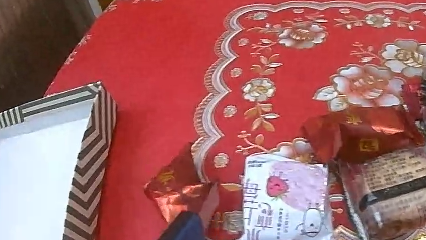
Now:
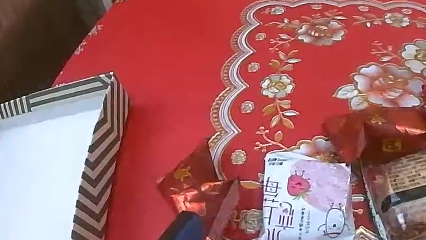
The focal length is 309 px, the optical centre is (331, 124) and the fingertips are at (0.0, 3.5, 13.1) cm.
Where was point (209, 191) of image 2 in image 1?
[190, 193]
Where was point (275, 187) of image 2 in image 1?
[254, 188]
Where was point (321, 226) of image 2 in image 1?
[298, 226]
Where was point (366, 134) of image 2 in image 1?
[342, 134]
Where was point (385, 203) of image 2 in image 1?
[362, 202]
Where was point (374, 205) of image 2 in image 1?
[352, 204]
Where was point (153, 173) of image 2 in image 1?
[140, 178]
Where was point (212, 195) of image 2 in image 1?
[193, 198]
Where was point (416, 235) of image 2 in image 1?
[394, 233]
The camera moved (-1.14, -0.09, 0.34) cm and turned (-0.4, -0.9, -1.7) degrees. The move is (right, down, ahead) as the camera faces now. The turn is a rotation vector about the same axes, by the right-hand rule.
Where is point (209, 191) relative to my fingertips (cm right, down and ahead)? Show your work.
Match in image 1: (190, 193)
Lens distortion: too large to triangulate
Estimated depth ≈ 15.4 cm
Right of the camera ≈ -6.6 cm
Down from the camera ≈ 3.6 cm
From the fingertips = (right, down, depth) − fingertips = (-6.6, 3.6, 15.4) − (0.0, 3.5, 13.1) = (-6.6, 0.1, 2.3) cm
Between the fingers? no
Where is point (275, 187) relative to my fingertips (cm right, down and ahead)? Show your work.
Match in image 1: (254, 188)
Lens distortion: small
Corrected for the turn = (254, 188) rotated by (0.4, 0.9, 1.7) degrees = (257, 183)
Parallax in x = 257 − 275 = -18 px
Pixels from centre = 257 − 331 = -74 px
Depth = (focal length × move right − pixels from centre × move ahead) / parallax = (309 × (-1.14) − (-74) × 0.34) / (-18) = (-352.26 − (-25.16)) / (-18) = -327.1 / (-18) = 18.2 cm
Right of the camera = (x − centre x) × depth / focal length = (275 − 331) × 18.2 / 309 = -3.3 cm
Down from the camera = (y − centre y) × depth / focal length = (187 − 124) × 18.2 / 309 = 3.7 cm
From the fingertips = (right, down, depth) − fingertips = (-3.3, 3.7, 18.2) − (0.0, 3.5, 13.1) = (-3.3, 0.2, 5.1) cm
Between the fingers? no
